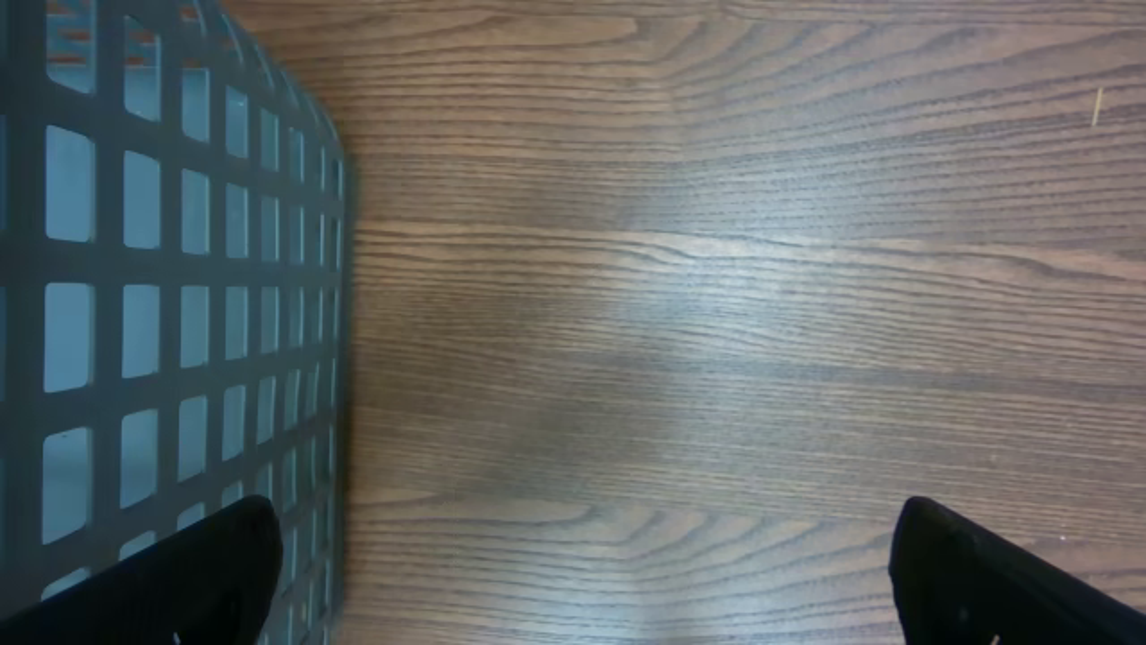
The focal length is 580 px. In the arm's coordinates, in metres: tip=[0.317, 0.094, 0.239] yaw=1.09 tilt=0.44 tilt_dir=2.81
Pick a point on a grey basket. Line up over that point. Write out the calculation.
Grey basket: pixel (176, 224)
Going straight down, the gripper lands at: (604, 373)
Error right in the image ≈ -0.139 m
Error up in the image ≈ 0.064 m
Image right, in the arm's axes = (cos(yaw), sin(yaw)) = (cos(1.09), sin(1.09)) = (0.462, 0.887)
Image up, in the arm's axes = (-sin(yaw), cos(yaw)) = (-0.887, 0.462)
Move = error right × image right + error up × image up = -0.139 × (0.462, 0.887) + 0.064 × (-0.887, 0.462) = (-0.121, -0.094) m
New position = tip + move = (0.317, 0.094) + (-0.121, -0.094) = (0.196, 0.000) m
Length of the move = √((-0.121)² + (-0.094)²) = 0.153 m
Already lined up (within 0.02 m)? 0.153 ≥ 0.02, so no
